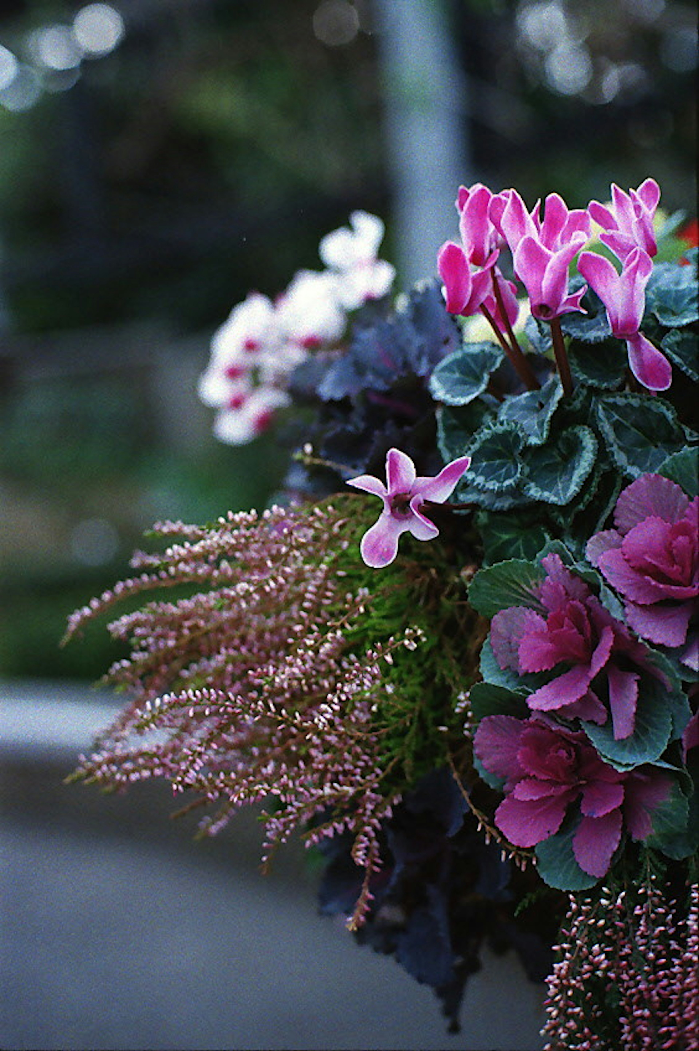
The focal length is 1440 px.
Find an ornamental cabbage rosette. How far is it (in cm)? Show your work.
Location: (654, 562)
Endpoints: (639, 478), (683, 663)
Size in pixels = sqrt((683 - 639)^2 + (663 - 478)^2) = 190 px
Real size: about 9.4 cm
Depth = focal length * real size / size in pixels = 1440 * 9.4 / 190 = 71.2 cm
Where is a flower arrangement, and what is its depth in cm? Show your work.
Location: (459, 608)
Endpoints: (453, 1024), (459, 191)
Size in pixels = sqrt((459 - 453)^2 + (1024 - 191)^2) = 833 px
Real size: about 46.7 cm
Depth = focal length * real size / size in pixels = 1440 * 46.7 / 833 = 80.7 cm
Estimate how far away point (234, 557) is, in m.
0.846
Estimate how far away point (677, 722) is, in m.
0.710
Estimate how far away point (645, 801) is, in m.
0.726
